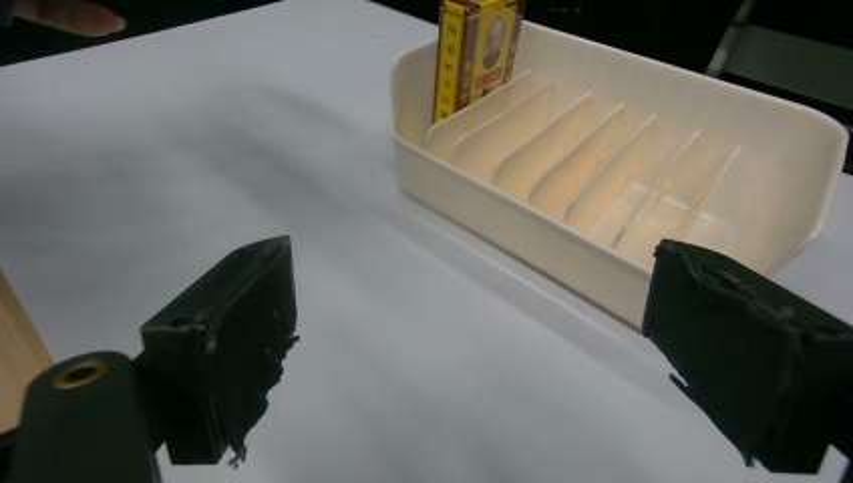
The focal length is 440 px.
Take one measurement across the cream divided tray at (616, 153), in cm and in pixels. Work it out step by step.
Actual size: about 23.0 cm
Opposite edges: (395, 117), (805, 243)
Size in pixels = sqrt((805 - 395)^2 + (243 - 117)^2) = 429 px
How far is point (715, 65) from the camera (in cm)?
151.7
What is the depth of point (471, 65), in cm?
28.2
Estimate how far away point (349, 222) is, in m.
0.300
